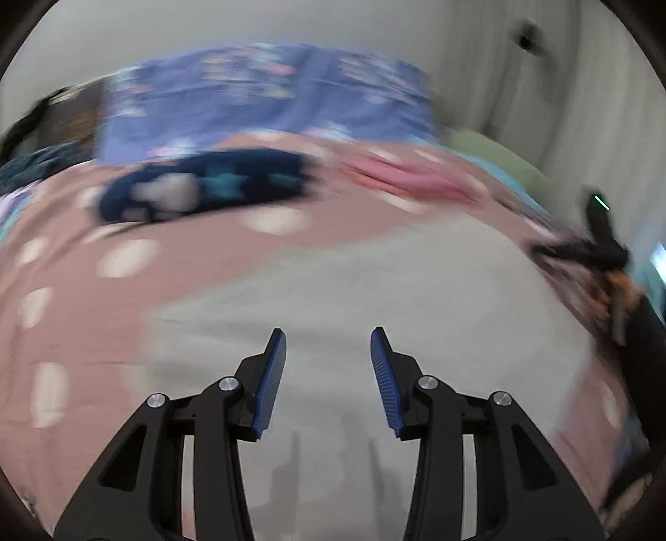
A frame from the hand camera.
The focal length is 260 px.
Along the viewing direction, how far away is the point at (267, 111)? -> 802 mm
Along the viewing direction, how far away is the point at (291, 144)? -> 591 mm
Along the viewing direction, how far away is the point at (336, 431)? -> 145 mm
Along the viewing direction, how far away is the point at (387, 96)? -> 952 mm
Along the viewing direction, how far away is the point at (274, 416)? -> 148 mm
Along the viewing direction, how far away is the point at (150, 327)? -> 177 mm
